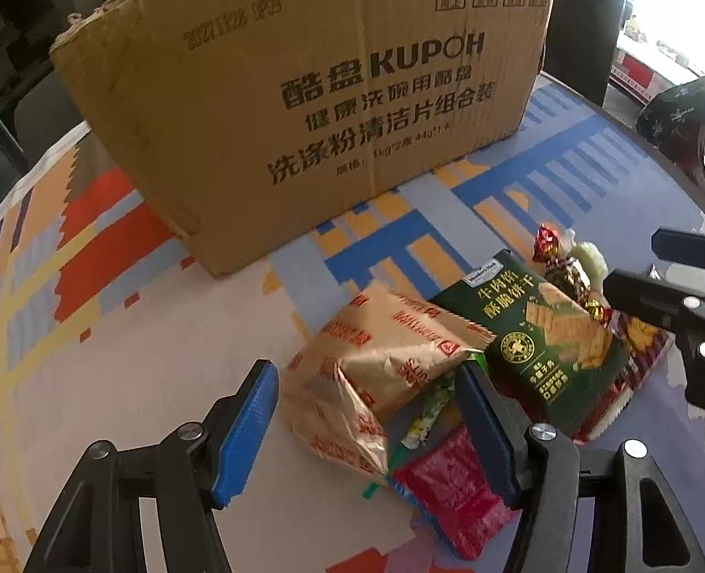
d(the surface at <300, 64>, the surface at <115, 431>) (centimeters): 20.9
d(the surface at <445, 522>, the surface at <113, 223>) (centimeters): 30.0
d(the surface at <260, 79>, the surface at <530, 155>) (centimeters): 18.7
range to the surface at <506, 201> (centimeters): 18.4
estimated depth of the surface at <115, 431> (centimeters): 14.8
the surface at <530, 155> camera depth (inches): 7.9
